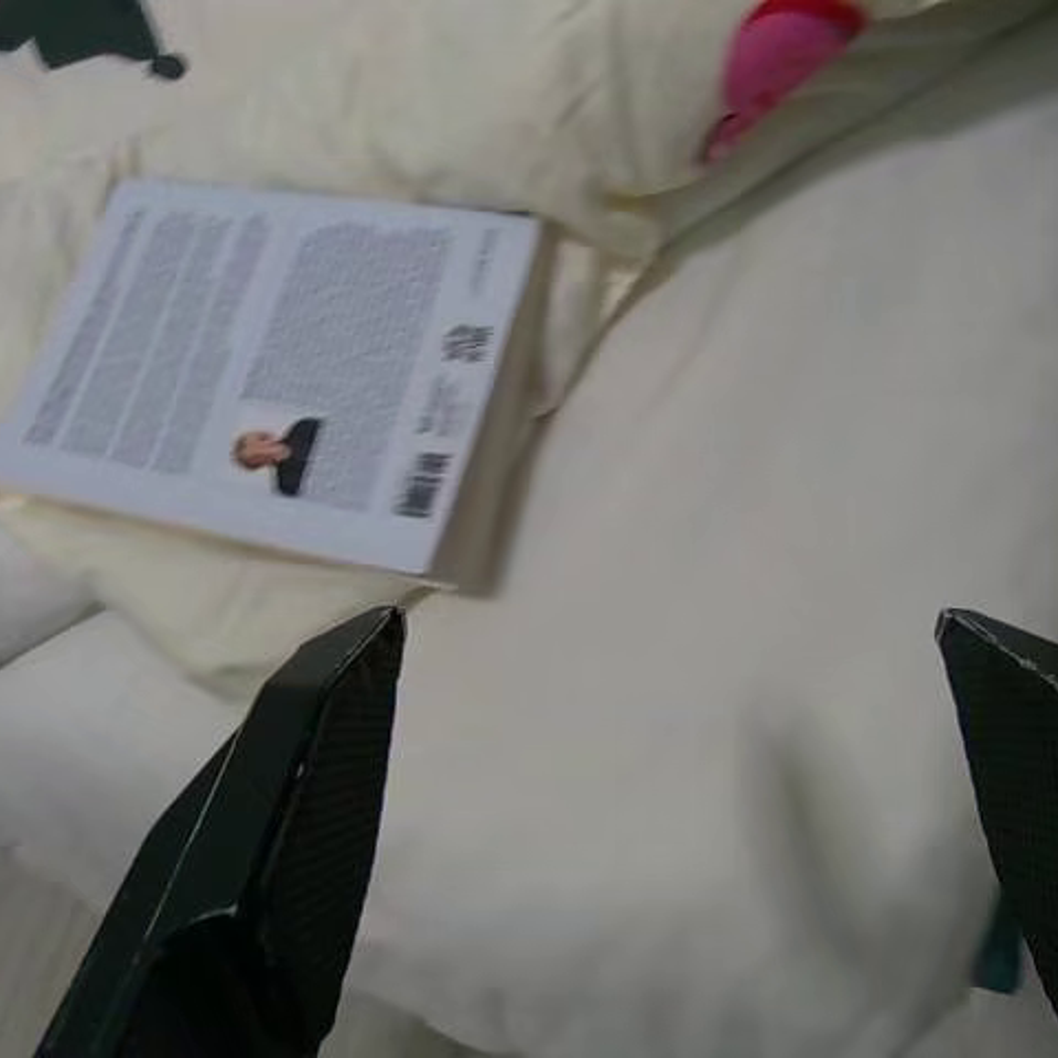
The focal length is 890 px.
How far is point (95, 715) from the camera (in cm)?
35.8
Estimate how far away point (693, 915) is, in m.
0.27
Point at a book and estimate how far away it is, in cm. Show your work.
Location: (267, 373)
Edges: (234, 539), (297, 194)
Size in pixels = sqrt((297 - 234)^2 + (539 - 194)^2) = 351 px
Real size: about 13.7 cm
Depth = focal length * real size / size in pixels = 890 * 13.7 / 351 = 34.7 cm
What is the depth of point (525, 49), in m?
0.29
